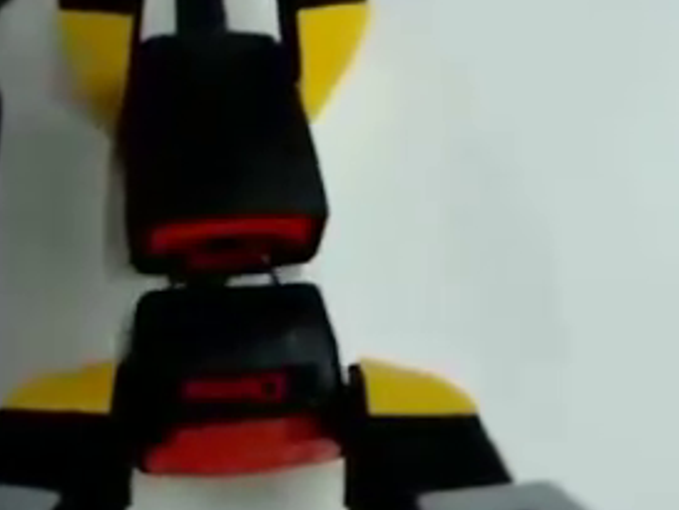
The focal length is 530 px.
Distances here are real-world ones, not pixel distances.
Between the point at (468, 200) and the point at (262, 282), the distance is 0.078 metres.
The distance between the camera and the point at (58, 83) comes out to 0.157 metres.
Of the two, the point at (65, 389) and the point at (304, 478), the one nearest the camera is the point at (65, 389).
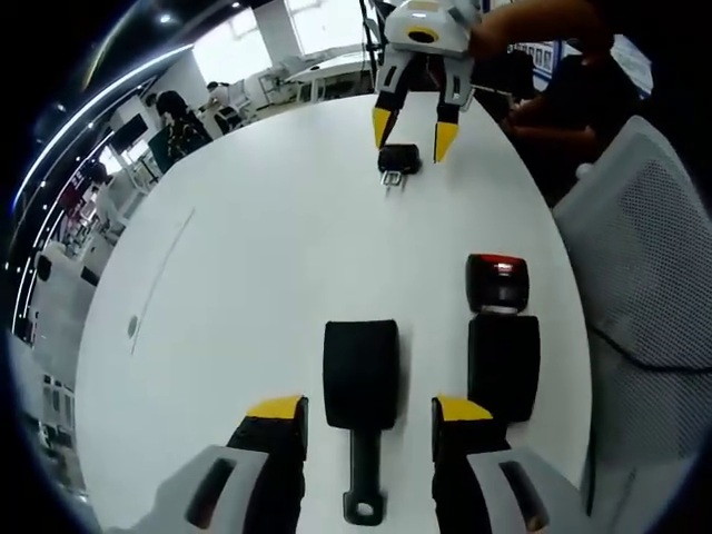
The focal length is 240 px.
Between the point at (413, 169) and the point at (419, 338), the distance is 0.206 metres.
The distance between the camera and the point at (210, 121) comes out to 2.062 metres.
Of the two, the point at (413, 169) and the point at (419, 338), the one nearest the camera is the point at (419, 338).
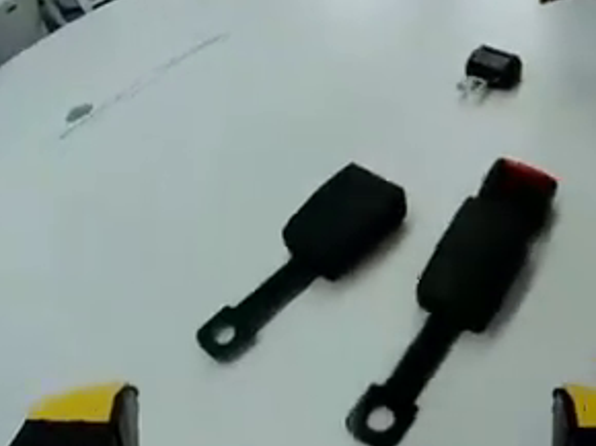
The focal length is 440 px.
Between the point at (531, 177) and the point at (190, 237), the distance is 0.244 metres.
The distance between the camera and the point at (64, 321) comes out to 0.279 metres.
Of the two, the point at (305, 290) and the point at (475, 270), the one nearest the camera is the point at (475, 270).
